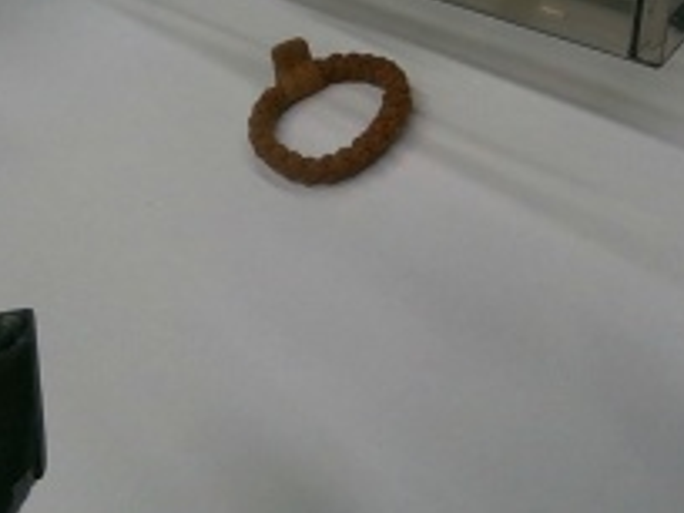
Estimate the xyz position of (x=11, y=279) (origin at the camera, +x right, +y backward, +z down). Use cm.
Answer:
(-9.9, -21.3, 0.7)

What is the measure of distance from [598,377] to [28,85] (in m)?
0.232

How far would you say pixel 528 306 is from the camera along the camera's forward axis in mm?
175

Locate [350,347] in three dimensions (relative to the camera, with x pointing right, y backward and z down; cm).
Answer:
(0.2, -17.8, 2.2)

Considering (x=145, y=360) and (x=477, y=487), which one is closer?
(x=477, y=487)

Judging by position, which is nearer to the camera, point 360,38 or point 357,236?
point 357,236

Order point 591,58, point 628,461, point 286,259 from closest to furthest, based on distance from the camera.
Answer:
point 628,461 → point 286,259 → point 591,58

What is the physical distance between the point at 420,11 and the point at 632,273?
130mm

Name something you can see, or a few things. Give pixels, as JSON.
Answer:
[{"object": "bracelet", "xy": [333, 112]}]

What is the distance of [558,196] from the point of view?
0.641ft

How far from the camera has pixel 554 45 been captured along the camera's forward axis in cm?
23.4

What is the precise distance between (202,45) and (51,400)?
0.149 m

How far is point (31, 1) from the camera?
32.1 centimetres

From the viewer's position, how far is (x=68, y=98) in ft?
0.878

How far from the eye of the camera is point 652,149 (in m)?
0.199

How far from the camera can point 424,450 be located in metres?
0.157

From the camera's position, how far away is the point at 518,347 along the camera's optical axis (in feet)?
0.555

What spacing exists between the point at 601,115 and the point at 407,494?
0.403 ft
